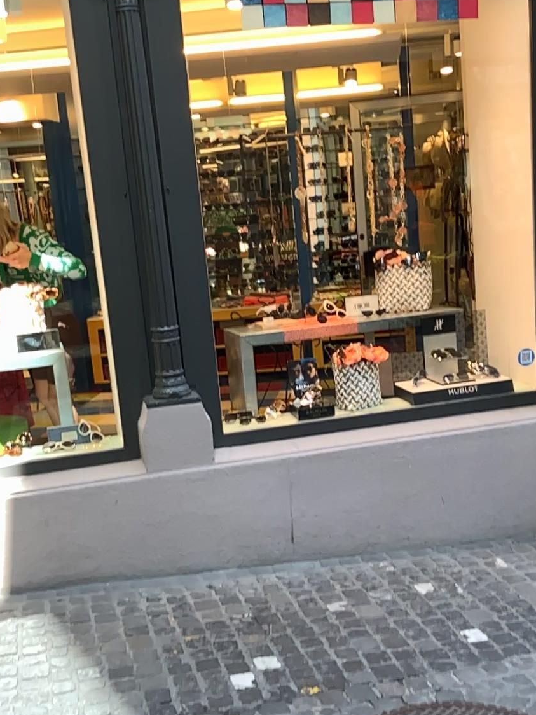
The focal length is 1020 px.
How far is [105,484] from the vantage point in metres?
4.42

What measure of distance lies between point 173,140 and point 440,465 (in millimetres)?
1898

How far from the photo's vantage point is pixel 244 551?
15.1 ft

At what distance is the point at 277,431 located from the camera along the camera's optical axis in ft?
15.5

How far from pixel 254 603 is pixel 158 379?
1.08 meters

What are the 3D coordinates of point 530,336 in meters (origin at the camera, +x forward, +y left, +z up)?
(4.94, -1.28, 0.10)

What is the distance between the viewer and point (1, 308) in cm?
503

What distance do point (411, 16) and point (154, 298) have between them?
173 cm

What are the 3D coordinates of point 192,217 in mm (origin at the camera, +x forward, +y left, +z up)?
(4505, 332, 613)

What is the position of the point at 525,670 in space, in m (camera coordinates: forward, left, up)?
(3.54, -0.91, -1.11)

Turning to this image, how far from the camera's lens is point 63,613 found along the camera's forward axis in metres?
4.17

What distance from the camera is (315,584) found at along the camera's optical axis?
4.38m

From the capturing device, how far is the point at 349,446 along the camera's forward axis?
15.2 feet

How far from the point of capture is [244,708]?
3355mm

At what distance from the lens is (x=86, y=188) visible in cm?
437
